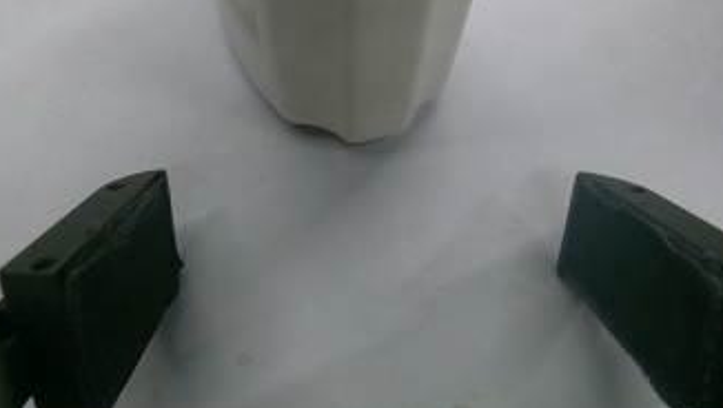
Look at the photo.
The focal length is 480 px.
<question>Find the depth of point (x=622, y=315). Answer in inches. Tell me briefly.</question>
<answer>The depth of point (x=622, y=315) is 3.1 inches.</answer>
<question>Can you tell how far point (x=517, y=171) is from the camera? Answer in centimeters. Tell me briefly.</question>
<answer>Point (x=517, y=171) has a depth from the camera of 11.2 centimeters.</answer>
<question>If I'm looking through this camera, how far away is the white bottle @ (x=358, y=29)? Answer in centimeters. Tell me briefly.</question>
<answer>Along the camera's viewing axis, the white bottle @ (x=358, y=29) is 8.1 centimeters out.</answer>
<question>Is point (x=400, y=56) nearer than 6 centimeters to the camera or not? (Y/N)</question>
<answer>N</answer>
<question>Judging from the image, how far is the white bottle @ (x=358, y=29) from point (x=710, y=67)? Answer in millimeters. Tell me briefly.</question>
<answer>The distance from the white bottle @ (x=358, y=29) to point (x=710, y=67) is 104 millimeters.</answer>
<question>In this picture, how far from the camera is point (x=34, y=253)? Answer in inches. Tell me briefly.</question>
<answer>From the viewpoint of this photo, point (x=34, y=253) is 2.3 inches away.</answer>
